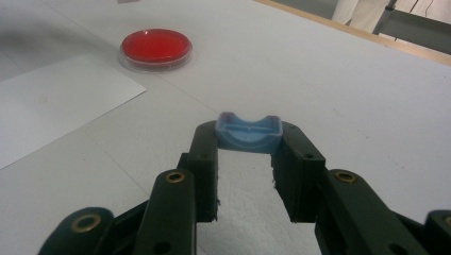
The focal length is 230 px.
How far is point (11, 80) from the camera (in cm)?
21.9
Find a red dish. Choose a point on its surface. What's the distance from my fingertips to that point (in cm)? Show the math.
Where the fingertips would meet: pixel (243, 140), depth ≈ 11.2 cm
Red dish: pixel (156, 45), depth ≈ 26.4 cm
Forward = object depth − fingertip depth = 26.4 − 11.2 = 15.2 cm
Right of the fingertips ≈ -8.7 cm
Down from the fingertips ≈ -10.0 cm
Distance = √(forward² + right² + down²) = √(15.2² + (-8.7)² + (-10.0)²) = 20.2 cm
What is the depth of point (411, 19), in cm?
129.1
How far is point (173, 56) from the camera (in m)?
0.248
